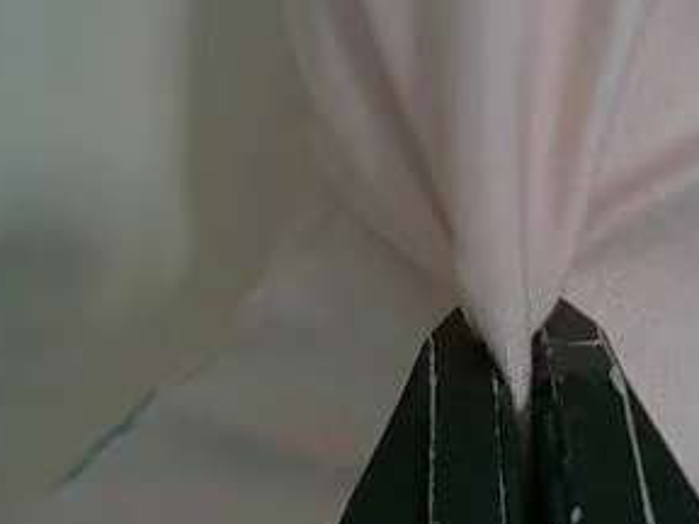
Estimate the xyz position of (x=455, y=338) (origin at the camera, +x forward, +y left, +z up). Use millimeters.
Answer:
(91, -10, -7)

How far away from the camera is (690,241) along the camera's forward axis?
12.1 cm

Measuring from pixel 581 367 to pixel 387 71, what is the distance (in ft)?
0.16

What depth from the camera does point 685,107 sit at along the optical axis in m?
0.12

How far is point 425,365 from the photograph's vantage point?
0.09 meters

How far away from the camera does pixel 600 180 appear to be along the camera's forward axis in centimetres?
11.8

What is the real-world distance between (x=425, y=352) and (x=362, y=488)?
15 millimetres

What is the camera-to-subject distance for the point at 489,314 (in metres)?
0.09

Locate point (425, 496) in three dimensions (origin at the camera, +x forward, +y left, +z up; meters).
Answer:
(0.076, -0.006, -0.018)

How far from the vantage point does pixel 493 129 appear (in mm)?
99

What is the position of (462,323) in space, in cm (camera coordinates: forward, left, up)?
(9.3, -1.1, -0.6)

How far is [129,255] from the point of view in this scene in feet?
1.23

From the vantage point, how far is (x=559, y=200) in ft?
0.34

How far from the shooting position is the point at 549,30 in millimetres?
106
